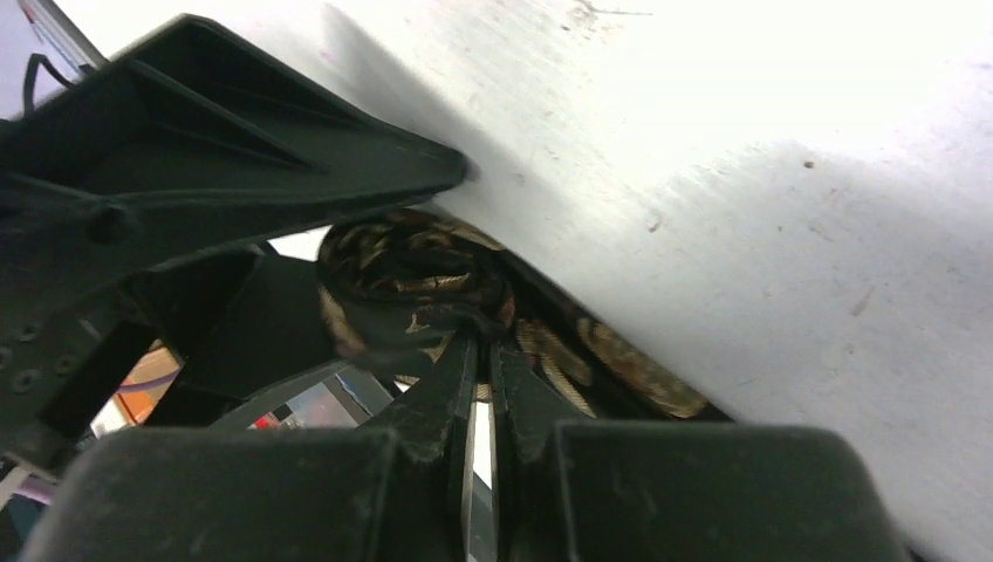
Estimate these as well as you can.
**Along the direction of approach, how far does the fabric near x=422, y=281 lie ahead of the tips?**
12 mm

**Before grasping the fabric near x=422, y=281, should you move the gripper right? Yes or no?**
no

